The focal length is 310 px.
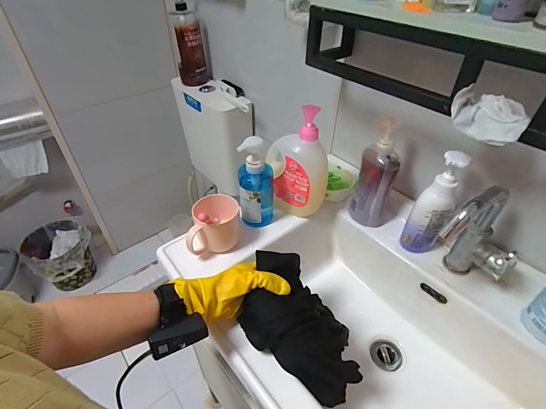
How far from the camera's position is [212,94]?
111.0cm

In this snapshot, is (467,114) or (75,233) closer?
(467,114)

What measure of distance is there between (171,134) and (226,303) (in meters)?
1.314

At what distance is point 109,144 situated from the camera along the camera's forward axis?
5.286 feet

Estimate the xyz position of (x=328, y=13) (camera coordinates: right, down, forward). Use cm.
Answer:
(9.6, -33.3, 54.3)

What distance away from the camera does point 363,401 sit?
1.825 feet

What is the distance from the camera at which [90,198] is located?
1.714m

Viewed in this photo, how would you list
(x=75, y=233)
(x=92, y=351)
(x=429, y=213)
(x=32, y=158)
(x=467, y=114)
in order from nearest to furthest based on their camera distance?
(x=92, y=351) < (x=467, y=114) < (x=429, y=213) < (x=32, y=158) < (x=75, y=233)

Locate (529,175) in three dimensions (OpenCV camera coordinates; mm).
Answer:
(414, -47, 504)

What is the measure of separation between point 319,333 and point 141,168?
154.4 cm

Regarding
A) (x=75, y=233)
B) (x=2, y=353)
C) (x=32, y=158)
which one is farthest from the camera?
(x=75, y=233)

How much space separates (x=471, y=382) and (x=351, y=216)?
0.377m

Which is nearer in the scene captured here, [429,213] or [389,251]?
[429,213]

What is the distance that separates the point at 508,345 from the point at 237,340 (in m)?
0.455

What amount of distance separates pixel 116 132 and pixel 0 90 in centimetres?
45.2

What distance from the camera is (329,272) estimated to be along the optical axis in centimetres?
72.9

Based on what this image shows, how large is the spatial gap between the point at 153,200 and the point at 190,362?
0.926 metres

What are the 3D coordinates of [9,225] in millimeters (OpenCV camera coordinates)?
(-1345, 108, 1590)

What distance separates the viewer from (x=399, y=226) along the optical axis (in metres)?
0.684

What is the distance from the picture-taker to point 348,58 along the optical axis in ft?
2.239

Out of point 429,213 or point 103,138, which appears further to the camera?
point 103,138

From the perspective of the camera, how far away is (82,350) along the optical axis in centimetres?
35.7

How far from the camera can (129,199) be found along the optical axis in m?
1.767
